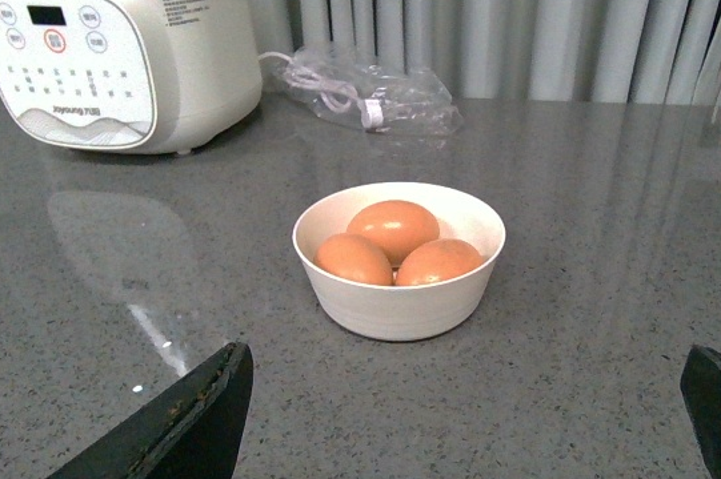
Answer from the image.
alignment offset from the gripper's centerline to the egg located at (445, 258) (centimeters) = right by 0.7; down by 7.8
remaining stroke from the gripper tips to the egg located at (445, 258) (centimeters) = 16.2
